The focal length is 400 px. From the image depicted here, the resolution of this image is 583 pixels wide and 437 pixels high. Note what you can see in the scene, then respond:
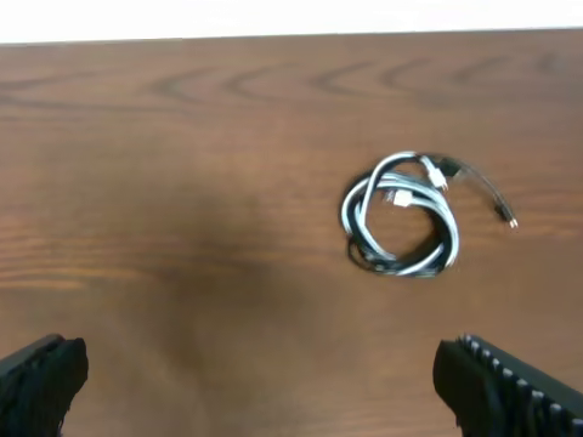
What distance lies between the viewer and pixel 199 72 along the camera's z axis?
49.6 centimetres

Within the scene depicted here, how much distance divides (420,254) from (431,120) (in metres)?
0.197

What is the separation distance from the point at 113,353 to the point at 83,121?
267 mm

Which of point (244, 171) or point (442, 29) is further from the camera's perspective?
point (442, 29)

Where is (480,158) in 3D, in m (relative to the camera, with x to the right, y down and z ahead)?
(0.220, -0.070, 0.476)

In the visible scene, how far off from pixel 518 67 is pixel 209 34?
0.436 meters

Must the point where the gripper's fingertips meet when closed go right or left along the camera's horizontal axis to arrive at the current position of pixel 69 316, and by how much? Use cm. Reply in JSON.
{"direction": "left", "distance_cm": 18.0}

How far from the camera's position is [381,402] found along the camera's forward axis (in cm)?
32.1

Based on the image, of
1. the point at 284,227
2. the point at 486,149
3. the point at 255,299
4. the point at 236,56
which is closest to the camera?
the point at 255,299

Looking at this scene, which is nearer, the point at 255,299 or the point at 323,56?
the point at 255,299

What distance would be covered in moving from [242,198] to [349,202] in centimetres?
10.8

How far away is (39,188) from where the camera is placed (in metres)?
0.379

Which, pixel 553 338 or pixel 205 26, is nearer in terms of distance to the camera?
pixel 553 338

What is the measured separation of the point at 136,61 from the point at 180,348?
0.371 metres

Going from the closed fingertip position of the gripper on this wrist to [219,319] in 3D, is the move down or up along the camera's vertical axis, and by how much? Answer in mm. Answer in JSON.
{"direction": "down", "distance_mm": 54}

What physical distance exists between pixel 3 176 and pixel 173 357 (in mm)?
261

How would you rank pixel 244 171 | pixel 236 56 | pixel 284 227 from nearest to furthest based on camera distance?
pixel 284 227 → pixel 244 171 → pixel 236 56

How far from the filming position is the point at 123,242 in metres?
0.361

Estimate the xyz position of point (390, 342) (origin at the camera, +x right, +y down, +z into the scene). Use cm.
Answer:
(8.5, 10.8, 34.7)

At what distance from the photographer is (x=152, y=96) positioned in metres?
0.464

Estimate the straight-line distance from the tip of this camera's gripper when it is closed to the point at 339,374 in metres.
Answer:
0.255

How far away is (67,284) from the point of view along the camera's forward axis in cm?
33.3

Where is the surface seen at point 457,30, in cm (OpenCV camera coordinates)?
(24.8, -28.2, 60.9)

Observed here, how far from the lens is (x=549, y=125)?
0.522m

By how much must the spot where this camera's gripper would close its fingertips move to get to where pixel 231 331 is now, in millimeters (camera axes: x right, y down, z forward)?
(-44, 63, 238)

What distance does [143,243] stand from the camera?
0.363 m

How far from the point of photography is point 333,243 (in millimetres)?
390
